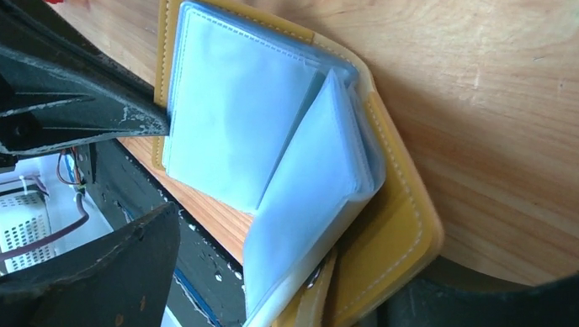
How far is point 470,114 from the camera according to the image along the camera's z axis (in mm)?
111

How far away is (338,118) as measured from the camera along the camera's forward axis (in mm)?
105

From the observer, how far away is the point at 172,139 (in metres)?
0.17

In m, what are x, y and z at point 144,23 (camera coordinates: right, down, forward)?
(-0.103, -0.099, 0.251)

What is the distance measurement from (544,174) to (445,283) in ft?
0.18

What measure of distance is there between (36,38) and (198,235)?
0.544 ft

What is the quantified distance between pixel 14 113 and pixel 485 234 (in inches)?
7.87

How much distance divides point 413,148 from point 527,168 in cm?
3.4

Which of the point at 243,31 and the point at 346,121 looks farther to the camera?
the point at 243,31

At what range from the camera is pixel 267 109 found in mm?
144

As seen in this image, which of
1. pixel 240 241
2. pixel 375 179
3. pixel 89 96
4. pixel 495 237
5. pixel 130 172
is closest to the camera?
pixel 375 179

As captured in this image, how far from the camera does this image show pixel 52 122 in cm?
16.9

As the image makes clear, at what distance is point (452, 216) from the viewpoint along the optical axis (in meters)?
0.12

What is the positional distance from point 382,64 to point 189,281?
0.798 feet

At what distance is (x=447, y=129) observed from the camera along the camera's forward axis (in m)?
0.12

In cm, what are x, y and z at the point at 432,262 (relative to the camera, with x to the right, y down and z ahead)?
(3.3, 2.3, 8.5)

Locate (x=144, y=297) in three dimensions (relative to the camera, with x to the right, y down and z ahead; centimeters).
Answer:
(-4.5, 4.1, 10.9)

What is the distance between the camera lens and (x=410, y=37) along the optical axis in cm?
11.8

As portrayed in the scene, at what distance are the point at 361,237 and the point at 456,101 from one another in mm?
53

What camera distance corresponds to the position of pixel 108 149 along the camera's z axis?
368 mm

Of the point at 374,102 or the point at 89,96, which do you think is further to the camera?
the point at 89,96

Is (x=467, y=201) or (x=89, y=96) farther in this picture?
(x=89, y=96)

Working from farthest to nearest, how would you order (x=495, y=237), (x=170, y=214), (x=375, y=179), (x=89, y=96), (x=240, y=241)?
(x=240, y=241)
(x=89, y=96)
(x=170, y=214)
(x=495, y=237)
(x=375, y=179)
